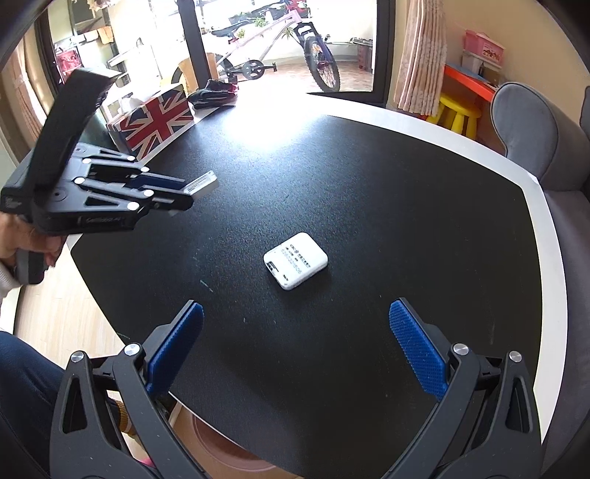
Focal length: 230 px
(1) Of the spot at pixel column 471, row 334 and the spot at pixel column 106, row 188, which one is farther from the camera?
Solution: The spot at pixel column 471, row 334
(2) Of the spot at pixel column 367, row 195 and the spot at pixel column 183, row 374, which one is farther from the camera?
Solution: The spot at pixel column 367, row 195
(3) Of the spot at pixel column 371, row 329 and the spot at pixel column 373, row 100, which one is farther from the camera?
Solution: The spot at pixel column 373, row 100
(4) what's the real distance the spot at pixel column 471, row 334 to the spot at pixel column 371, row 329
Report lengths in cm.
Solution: 9.8 centimeters
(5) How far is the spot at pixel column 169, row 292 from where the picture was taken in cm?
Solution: 19.2 centimeters
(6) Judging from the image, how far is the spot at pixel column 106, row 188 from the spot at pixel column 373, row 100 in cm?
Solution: 152.6 centimeters
